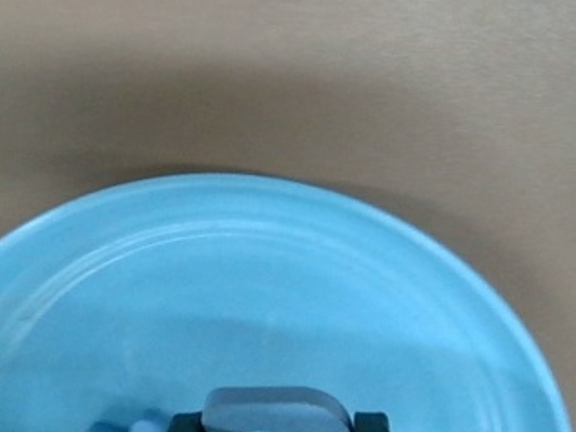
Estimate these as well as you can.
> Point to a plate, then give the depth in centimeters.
285,276, 20.4 cm
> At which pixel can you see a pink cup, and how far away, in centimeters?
The camera can't see the pink cup from here.
